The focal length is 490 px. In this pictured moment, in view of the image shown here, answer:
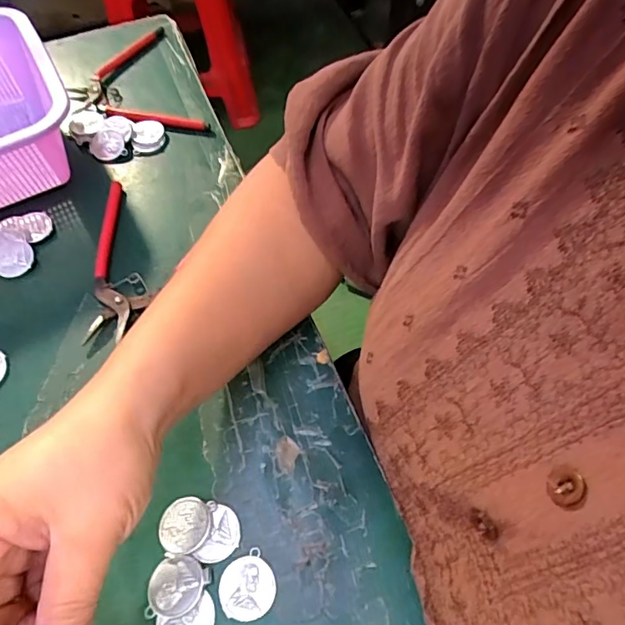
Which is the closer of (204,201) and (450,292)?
(450,292)

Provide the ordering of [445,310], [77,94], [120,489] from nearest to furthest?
[120,489]
[445,310]
[77,94]

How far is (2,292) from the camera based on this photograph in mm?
361

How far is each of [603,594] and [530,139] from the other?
0.530 feet

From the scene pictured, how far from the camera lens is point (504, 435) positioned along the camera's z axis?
0.194 metres

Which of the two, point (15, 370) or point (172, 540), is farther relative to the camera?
point (15, 370)

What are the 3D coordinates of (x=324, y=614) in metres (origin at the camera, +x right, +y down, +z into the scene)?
(0.006, 0.156, 0.254)

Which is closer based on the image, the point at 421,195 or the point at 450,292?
the point at 450,292

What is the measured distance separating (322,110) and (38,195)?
25.6 centimetres

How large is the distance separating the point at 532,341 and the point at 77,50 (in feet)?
1.838

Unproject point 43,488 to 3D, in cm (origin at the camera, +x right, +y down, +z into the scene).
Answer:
(-10.2, 6.7, 18.7)

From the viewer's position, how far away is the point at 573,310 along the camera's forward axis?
0.597 ft

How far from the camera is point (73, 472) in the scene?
0.191 meters

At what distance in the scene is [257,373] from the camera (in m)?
0.325

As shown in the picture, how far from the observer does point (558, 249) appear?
0.611 feet

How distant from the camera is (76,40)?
53.4cm

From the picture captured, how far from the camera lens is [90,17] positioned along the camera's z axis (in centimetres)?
203.9

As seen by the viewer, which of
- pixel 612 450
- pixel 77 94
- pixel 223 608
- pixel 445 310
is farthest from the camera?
pixel 77 94

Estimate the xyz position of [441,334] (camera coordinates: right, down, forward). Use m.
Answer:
(0.058, 0.010, 0.221)

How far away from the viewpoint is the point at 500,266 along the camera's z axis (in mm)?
201

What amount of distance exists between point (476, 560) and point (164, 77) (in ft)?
1.637

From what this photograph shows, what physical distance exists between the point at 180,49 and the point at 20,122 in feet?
0.579

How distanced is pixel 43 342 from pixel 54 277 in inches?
2.24
